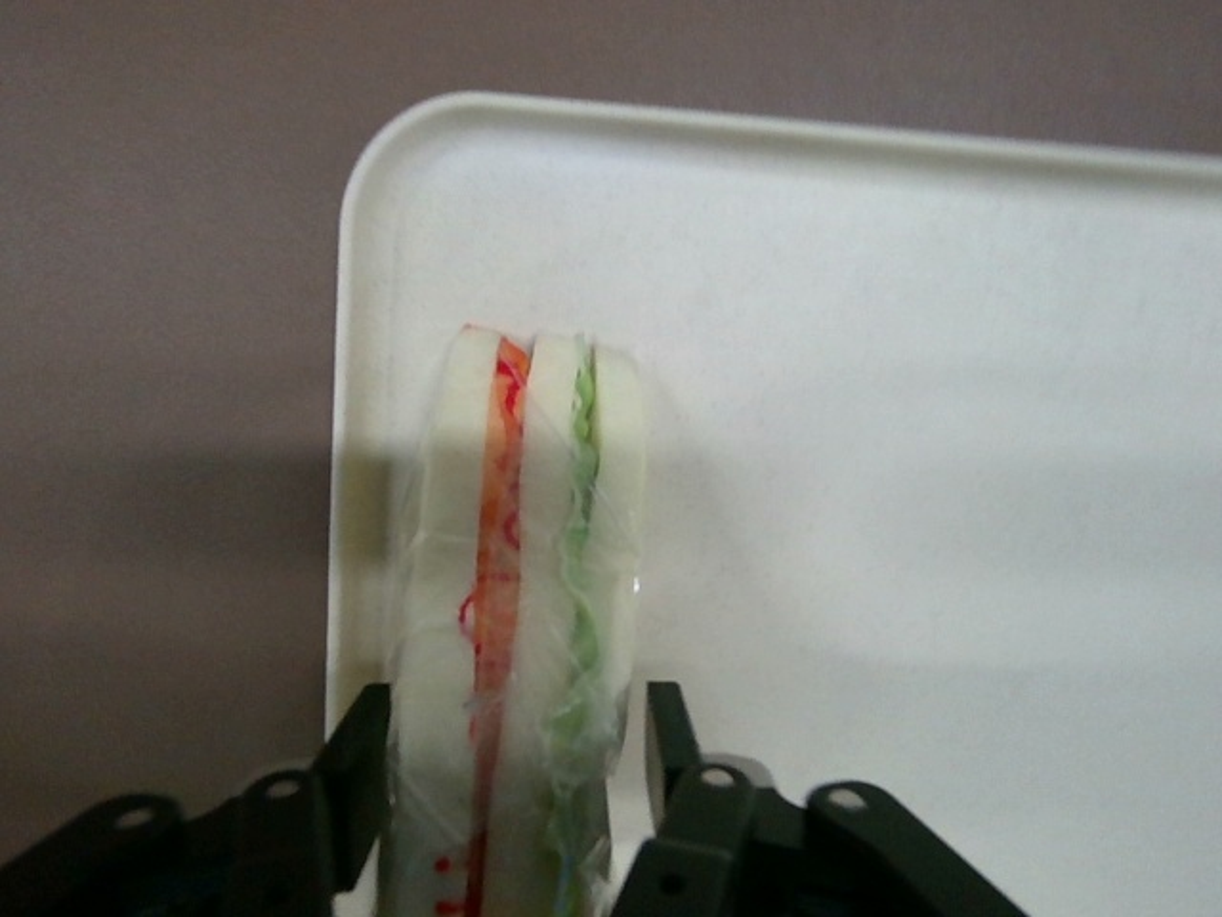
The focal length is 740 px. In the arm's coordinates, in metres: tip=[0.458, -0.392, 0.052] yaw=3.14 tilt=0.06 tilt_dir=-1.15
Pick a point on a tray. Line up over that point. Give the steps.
Tray: pixel (930, 354)
Where the gripper would land: (561, 705)
Offset right in the picture ≈ 0.097 m
Offset up in the picture ≈ 0.077 m
Picture right, in the arm's axes = (cos(yaw), sin(yaw)) = (cos(3.14), sin(3.14)) = (-1.000, 0.002)
Picture up, in the arm's axes = (-sin(yaw), cos(yaw)) = (-0.002, -1.000)
Move = offset right × picture right + offset up × picture up = 0.097 × (-1.000, 0.002) + 0.077 × (-0.002, -1.000) = (-0.097, -0.077) m
Target = tip + move = (0.458, -0.392) + (-0.097, -0.077) = (0.361, -0.469) m
Distance to move = √((-0.097)² + (-0.077)²) = 0.124 m
Lined up before the move (within 0.02 m)? 0.124 ≥ 0.02, so no
